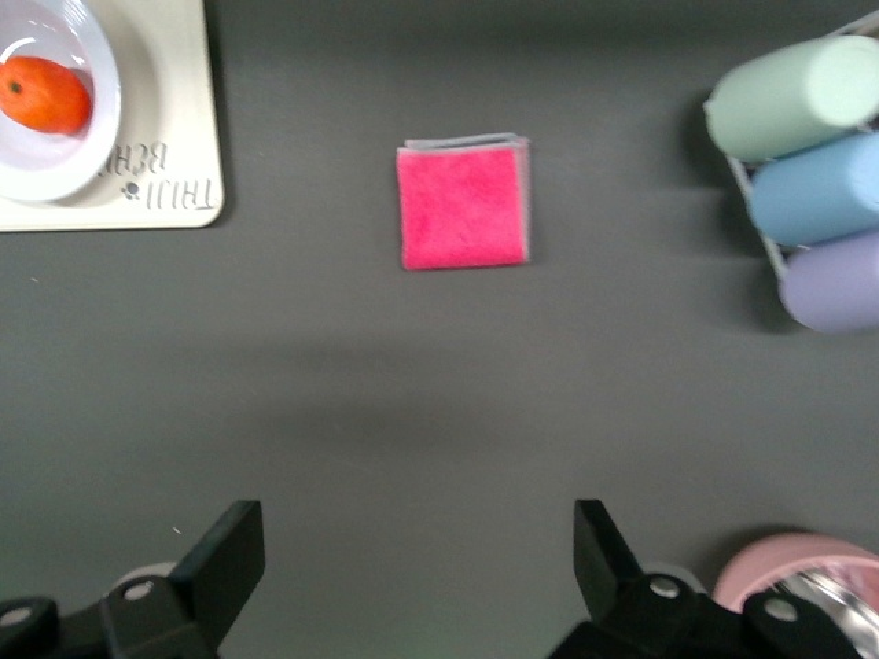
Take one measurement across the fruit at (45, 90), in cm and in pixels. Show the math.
Actual span ~ 6.4 cm
Endpoints: (43, 131), (47, 61)
Span in pixels = sqrt((47 - 43)**2 + (131 - 61)**2) = 70 px
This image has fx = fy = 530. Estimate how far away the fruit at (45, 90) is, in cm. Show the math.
Depth = focal length * actual span / span in pixels = 530 * 6.4 / 70 = 48.5 cm
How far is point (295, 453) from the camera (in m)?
0.60
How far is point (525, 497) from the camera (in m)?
0.58
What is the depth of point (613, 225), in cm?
50.6
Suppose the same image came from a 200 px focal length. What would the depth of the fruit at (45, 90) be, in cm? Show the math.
Depth = focal length * actual span / span in pixels = 200 * 6.4 / 70 = 18.3 cm
